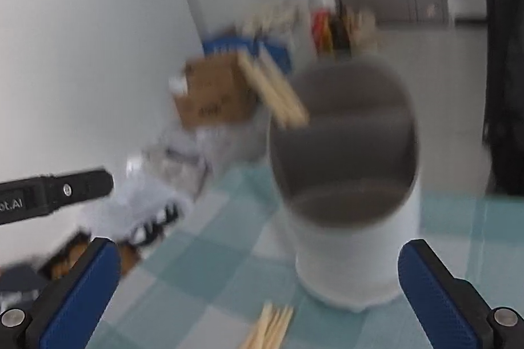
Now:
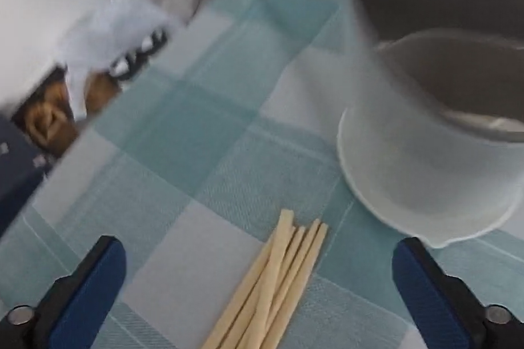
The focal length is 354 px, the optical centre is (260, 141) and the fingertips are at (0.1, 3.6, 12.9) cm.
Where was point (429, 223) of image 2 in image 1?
[351, 296]
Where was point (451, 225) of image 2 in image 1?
[364, 294]
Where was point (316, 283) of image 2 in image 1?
[288, 341]
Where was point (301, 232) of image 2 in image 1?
[278, 312]
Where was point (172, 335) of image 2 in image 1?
out of view
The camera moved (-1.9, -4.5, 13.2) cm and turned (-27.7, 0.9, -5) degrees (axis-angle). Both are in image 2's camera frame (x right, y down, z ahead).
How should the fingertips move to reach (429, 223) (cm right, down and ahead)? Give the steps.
Match in image 1: (351, 296)
Lens distortion: too large to triangulate
Depth ~ 15.0 cm
Right of the camera ~ 7.9 cm
Down from the camera ~ 3.9 cm
From the fingertips = (right, down, depth) - fingertips = (7.9, 3.9, 15.0) - (0.1, 3.6, 12.9) = (7.8, 0.3, 2.1) cm
If I closed now, would that point be between the fingertips? no
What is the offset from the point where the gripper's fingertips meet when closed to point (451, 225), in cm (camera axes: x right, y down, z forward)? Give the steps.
Match in image 1: (364, 294)
Lens distortion: too large to triangulate
Depth ~ 14.7 cm
Right of the camera ~ 9.1 cm
Down from the camera ~ 4.0 cm
From the fingertips = (right, down, depth) - fingertips = (9.1, 4.0, 14.7) - (0.1, 3.6, 12.9) = (9.0, 0.4, 1.8) cm
If I closed now, would that point be between the fingertips? no
